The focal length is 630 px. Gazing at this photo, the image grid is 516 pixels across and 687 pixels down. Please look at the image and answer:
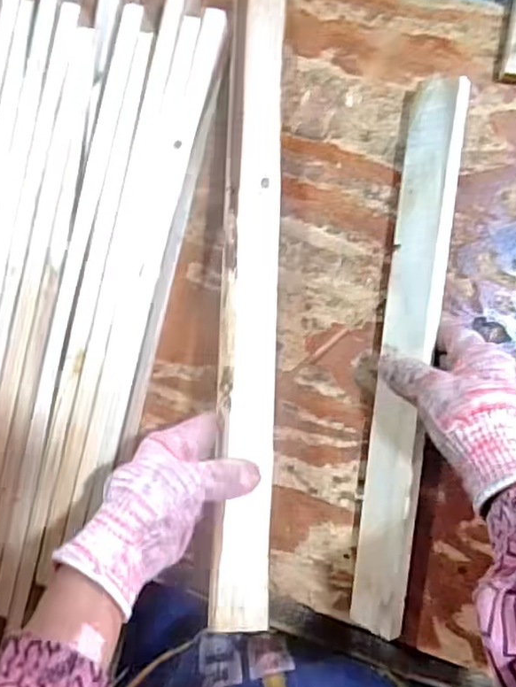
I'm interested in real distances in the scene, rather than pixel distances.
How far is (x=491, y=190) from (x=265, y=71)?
20.2 centimetres

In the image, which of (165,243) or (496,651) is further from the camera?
(165,243)

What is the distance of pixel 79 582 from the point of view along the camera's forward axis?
368 millimetres

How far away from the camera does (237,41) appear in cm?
50.5

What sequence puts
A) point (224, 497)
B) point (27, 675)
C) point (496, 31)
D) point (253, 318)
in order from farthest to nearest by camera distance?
point (496, 31)
point (253, 318)
point (224, 497)
point (27, 675)

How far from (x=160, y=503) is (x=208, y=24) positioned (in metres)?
0.363

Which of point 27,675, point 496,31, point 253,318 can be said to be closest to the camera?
point 27,675

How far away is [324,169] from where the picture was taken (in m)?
0.523

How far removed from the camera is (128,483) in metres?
0.402

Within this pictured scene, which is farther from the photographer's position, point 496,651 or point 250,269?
point 250,269

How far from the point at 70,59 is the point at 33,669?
43.7 cm

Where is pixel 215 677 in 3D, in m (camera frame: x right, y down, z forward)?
(-0.032, 0.258, 0.477)

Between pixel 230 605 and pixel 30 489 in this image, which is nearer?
pixel 230 605

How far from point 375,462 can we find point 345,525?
6.0cm

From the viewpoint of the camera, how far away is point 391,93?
1.705 feet

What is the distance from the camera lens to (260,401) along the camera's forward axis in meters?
0.453

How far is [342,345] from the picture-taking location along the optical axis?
516mm

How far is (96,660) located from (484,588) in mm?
222

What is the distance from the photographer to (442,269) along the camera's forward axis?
0.480m

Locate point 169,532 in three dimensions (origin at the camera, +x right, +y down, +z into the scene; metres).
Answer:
(-0.056, 0.120, 0.395)

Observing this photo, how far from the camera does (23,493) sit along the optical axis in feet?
1.618

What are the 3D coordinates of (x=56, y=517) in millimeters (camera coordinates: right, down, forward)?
(-159, 137, 490)

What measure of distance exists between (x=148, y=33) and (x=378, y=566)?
0.450m
